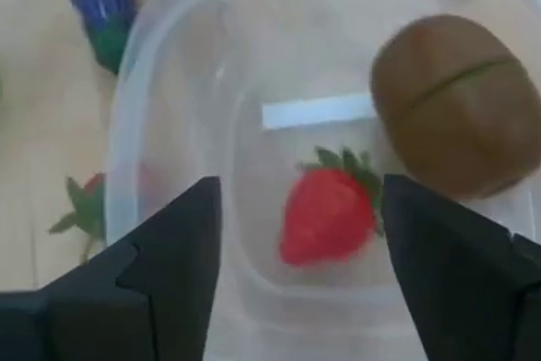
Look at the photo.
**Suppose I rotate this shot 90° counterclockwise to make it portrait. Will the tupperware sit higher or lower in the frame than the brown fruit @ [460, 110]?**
lower

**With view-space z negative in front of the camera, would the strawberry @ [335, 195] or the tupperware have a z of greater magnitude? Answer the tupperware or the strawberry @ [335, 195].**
the tupperware

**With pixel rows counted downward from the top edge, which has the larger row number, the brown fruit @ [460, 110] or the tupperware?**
the brown fruit

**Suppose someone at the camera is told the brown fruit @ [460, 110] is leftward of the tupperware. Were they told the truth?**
no

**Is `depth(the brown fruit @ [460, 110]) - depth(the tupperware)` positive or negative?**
negative

